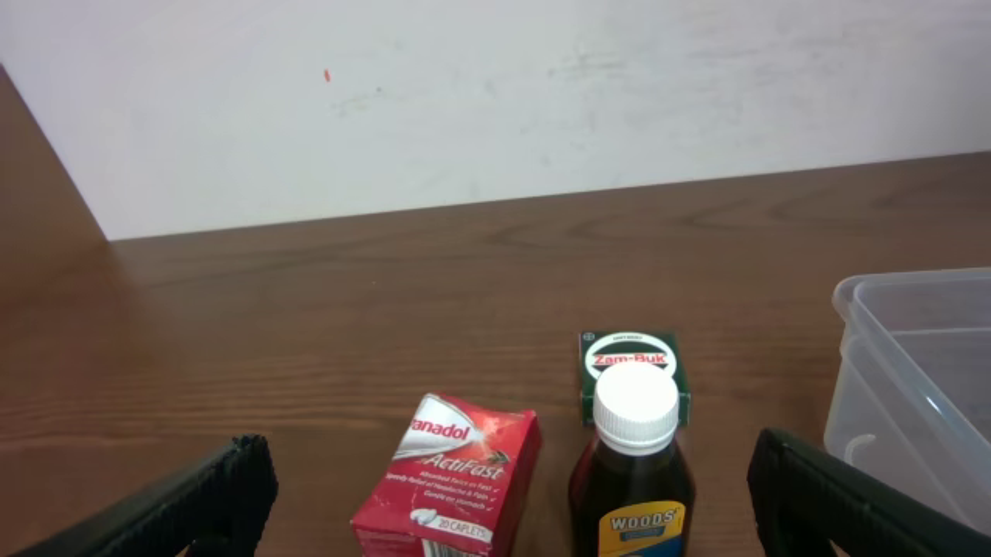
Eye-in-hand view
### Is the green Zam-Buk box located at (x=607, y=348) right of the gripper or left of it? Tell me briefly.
To center on the green Zam-Buk box located at (x=607, y=348), the arm must translate right.

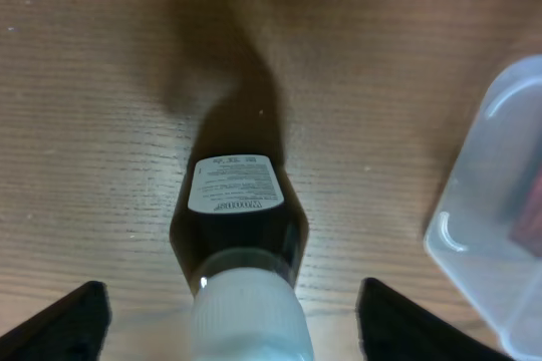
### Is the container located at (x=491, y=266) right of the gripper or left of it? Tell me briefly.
To center on the container located at (x=491, y=266), the arm must translate right.

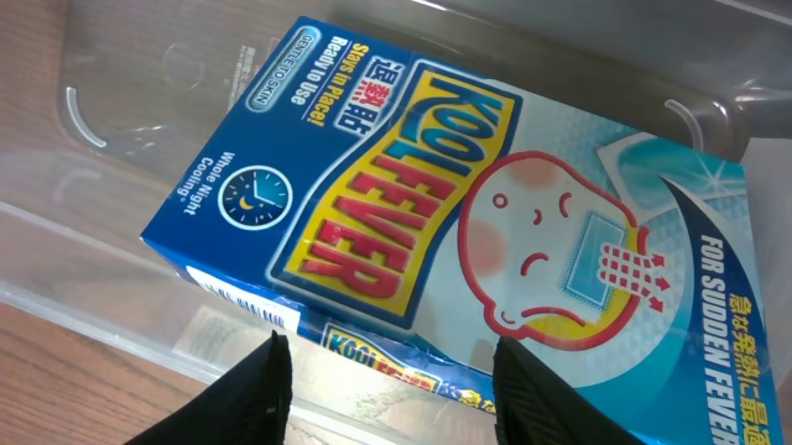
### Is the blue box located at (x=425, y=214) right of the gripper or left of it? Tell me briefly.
To center on the blue box located at (x=425, y=214), the arm must translate right.

